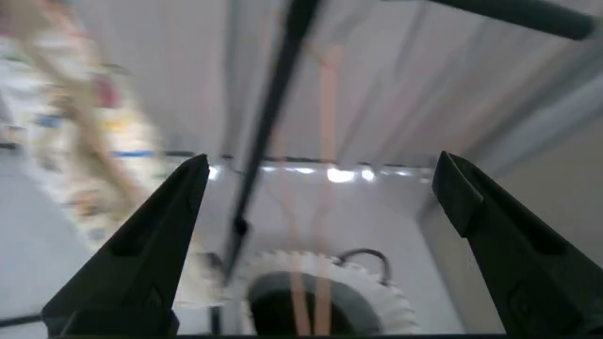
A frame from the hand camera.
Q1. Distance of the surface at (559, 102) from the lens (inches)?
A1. 43.9 in.

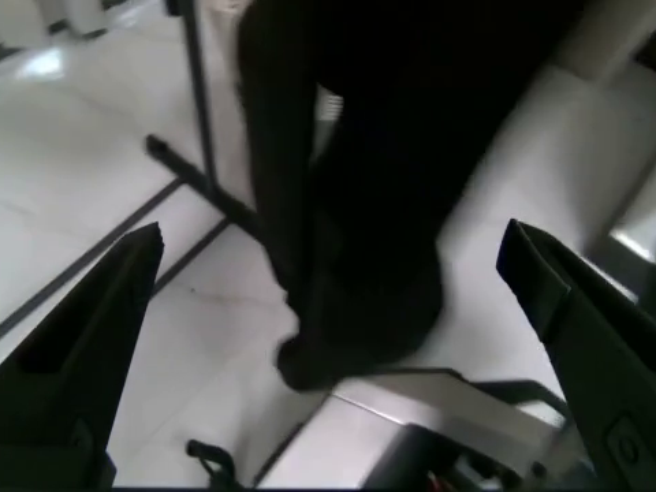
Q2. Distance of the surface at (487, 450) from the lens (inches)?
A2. 21.0 in.

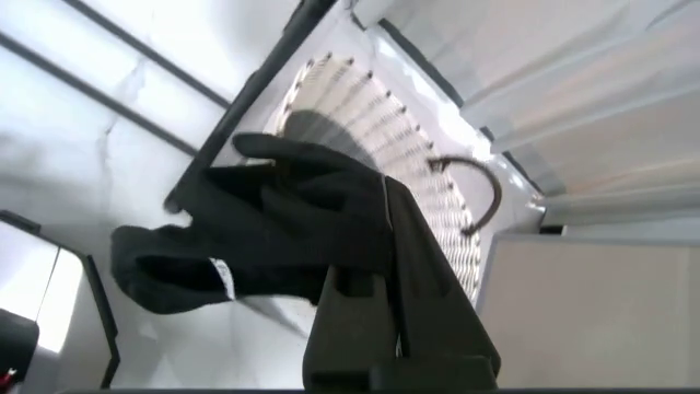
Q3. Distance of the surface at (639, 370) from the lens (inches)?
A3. 33.7 in.

